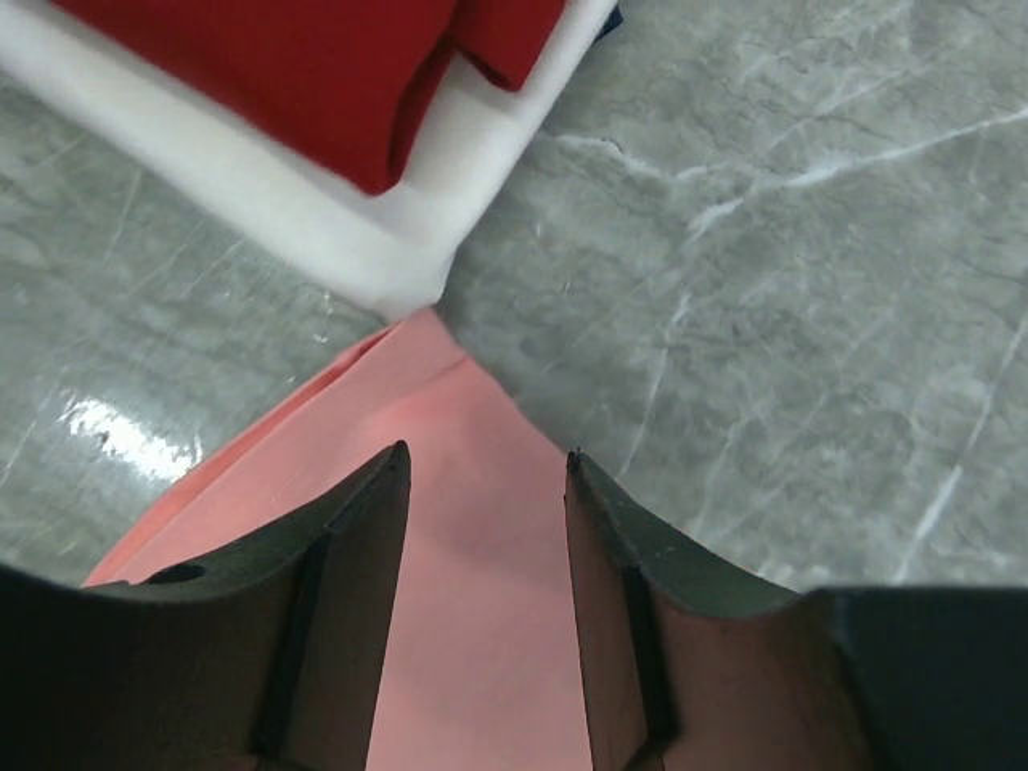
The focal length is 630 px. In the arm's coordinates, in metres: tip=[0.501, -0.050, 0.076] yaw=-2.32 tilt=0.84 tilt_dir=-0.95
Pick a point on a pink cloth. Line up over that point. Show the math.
Pink cloth: pixel (479, 694)
Where the gripper would land: (457, 433)
Offset right in the picture ≈ 0.008 m
Offset up in the picture ≈ -0.092 m
Picture right, in the arm's axes = (cos(yaw), sin(yaw)) = (cos(-2.32), sin(-2.32)) = (-0.681, -0.732)
Picture up, in the arm's axes = (-sin(yaw), cos(yaw)) = (0.732, -0.681)
Move = offset right · picture right + offset up · picture up = 0.008 · (-0.681, -0.732) + (-0.092) · (0.732, -0.681) = (-0.073, 0.057) m
New position = tip + move = (0.501, -0.050) + (-0.073, 0.057) = (0.428, 0.007) m
Length of the move = √((-0.073)² + 0.057²) = 0.093 m
Lined up already (within 0.02 m)? 0.093 ≥ 0.02, so no
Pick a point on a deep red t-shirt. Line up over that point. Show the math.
Deep red t-shirt: pixel (333, 76)
Where the gripper would land: (457, 433)
Offset right in the picture ≈ -0.033 m
Offset up in the picture ≈ 0.075 m
Picture right, in the arm's axes = (cos(yaw), sin(yaw)) = (cos(-2.32), sin(-2.32)) = (-0.681, -0.732)
Picture up, in the arm's axes = (-sin(yaw), cos(yaw)) = (0.732, -0.681)
Move = offset right · picture right + offset up · picture up = -0.033 · (-0.681, -0.732) + 0.075 · (0.732, -0.681) = (0.077, -0.027) m
New position = tip + move = (0.501, -0.050) + (0.077, -0.027) = (0.578, -0.077) m
Length of the move = √(0.077² + (-0.027)²) = 0.082 m
Lined up already (within 0.02 m)? 0.082 ≥ 0.02, so no
